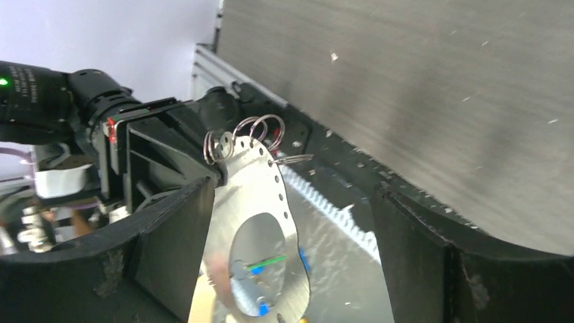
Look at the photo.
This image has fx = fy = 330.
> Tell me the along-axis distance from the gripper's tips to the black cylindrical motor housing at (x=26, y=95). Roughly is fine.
0.11 m
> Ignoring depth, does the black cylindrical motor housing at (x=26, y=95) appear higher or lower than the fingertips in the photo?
higher
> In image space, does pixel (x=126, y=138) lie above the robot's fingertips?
yes
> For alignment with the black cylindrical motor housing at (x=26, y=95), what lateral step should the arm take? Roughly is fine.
0.21 m to the left
